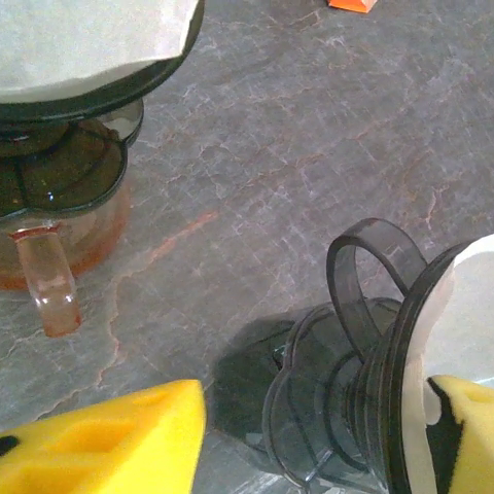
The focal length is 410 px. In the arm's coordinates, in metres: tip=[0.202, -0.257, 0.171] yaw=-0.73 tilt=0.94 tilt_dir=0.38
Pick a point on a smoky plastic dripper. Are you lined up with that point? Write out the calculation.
Smoky plastic dripper: pixel (344, 401)
Where the gripper would land if lowered vertically: (165, 399)
Gap right in the picture ≈ 0.046 m
Gap up in the picture ≈ -0.002 m
Picture right, in the arm's axes = (cos(yaw), sin(yaw)) = (cos(-0.73), sin(-0.73)) = (0.745, -0.667)
Picture up, in the arm's axes = (-sin(yaw), cos(yaw)) = (0.667, 0.745)
Move = gap right × picture right + gap up × picture up = 0.046 × (0.745, -0.667) + (-0.002) × (0.667, 0.745) = (0.033, -0.032) m
New position = tip + move = (0.202, -0.257) + (0.033, -0.032) = (0.235, -0.289) m
Distance to move = √(0.033² + (-0.032)²) = 0.046 m
Lined up (within 0.02 m)? 0.046 ≥ 0.02, so no
